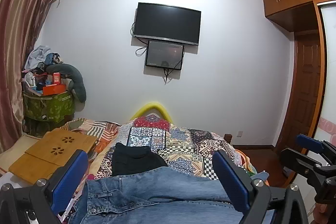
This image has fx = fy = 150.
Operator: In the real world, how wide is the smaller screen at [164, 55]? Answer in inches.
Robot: Around 15.7 in.
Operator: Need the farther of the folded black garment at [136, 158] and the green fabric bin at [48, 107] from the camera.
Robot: The green fabric bin.
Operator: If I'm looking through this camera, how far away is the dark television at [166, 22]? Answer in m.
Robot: Around 1.419 m.
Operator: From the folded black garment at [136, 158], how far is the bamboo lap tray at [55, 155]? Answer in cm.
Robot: Around 41.6 cm.
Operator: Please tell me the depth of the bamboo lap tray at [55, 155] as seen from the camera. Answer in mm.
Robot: Around 616 mm.
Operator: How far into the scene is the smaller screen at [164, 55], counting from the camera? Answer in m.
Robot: Around 1.514 m.
